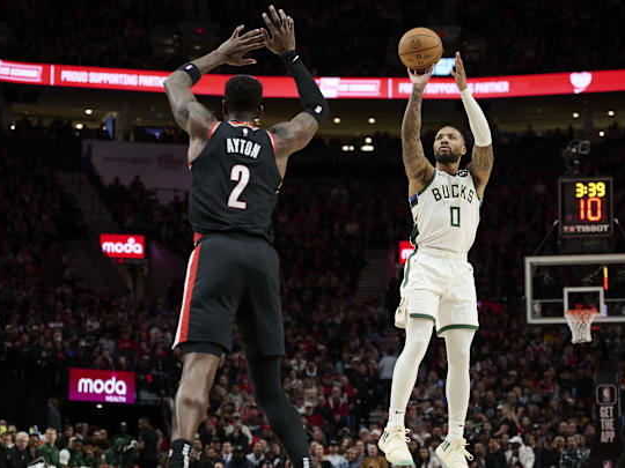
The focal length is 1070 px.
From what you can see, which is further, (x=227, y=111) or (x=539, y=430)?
(x=539, y=430)

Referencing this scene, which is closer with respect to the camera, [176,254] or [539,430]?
[539,430]

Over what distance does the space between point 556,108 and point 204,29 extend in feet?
49.9

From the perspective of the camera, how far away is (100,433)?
861 inches

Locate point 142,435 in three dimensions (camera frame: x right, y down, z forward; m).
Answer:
(-3.49, 4.15, 22.14)

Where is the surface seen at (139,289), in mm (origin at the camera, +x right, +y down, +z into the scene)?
(-6256, 2009, 38895)

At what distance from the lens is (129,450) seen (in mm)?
21661

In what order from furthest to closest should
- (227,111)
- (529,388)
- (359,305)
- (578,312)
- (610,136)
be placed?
(610,136) → (359,305) → (529,388) → (578,312) → (227,111)

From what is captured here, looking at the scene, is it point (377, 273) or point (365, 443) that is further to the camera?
point (377, 273)

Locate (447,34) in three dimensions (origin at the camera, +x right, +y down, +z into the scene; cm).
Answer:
(566, -841, 4494)

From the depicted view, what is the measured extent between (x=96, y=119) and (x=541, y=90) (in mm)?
19840

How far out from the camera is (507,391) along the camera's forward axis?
24785 millimetres

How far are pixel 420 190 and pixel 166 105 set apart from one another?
3752 centimetres

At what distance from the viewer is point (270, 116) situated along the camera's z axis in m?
46.4

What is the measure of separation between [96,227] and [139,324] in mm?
9774

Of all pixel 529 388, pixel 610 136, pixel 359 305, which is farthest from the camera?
pixel 610 136

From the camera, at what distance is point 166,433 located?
25125 mm

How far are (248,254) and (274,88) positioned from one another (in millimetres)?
33909

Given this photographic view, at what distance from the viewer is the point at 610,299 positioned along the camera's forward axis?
2076 cm

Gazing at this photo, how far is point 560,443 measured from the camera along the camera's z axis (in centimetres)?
2059

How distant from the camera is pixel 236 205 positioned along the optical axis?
22.2ft

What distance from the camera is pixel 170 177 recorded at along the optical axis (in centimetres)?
4229

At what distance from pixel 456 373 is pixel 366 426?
16.5 metres
